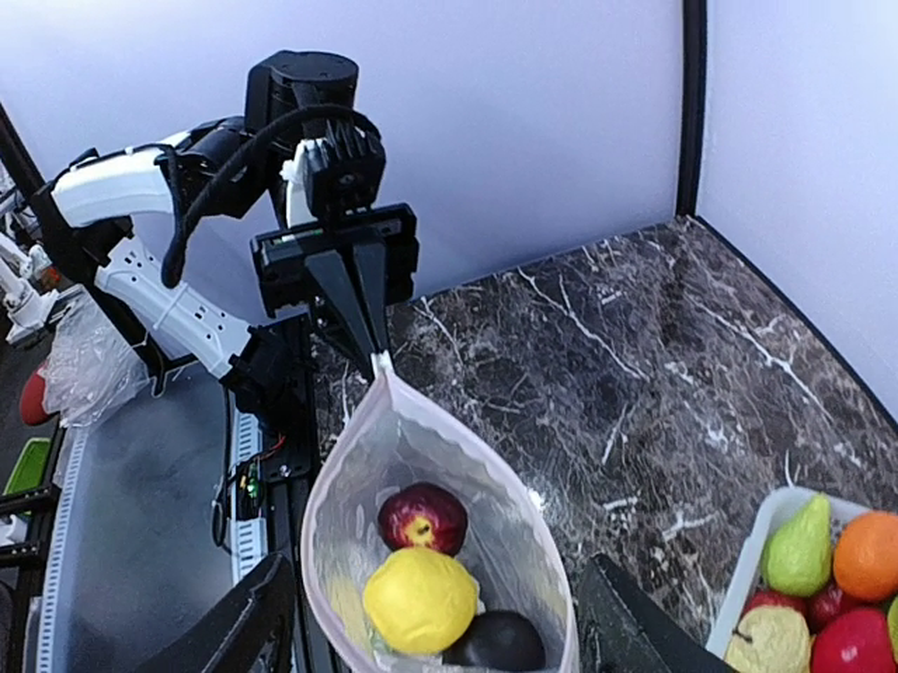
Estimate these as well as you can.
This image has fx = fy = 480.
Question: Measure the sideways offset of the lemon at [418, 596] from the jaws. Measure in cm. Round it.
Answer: left 1

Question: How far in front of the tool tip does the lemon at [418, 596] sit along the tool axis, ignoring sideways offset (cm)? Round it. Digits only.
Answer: 12

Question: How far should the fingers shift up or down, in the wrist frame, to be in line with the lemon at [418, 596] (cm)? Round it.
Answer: down 18

